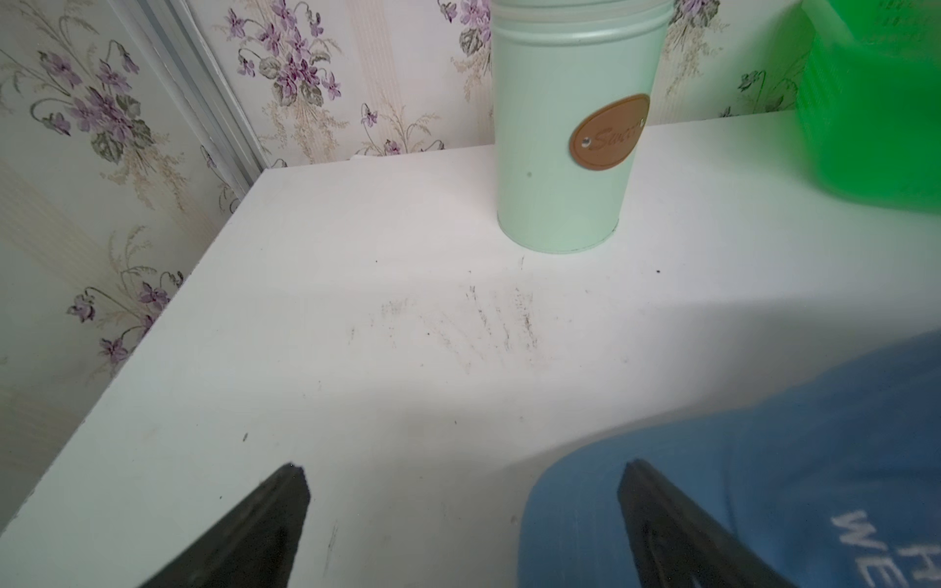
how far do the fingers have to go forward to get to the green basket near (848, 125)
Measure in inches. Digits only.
8.0
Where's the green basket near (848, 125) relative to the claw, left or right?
right
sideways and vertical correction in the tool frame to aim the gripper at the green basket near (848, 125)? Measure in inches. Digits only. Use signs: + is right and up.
(11.1, 3.1)
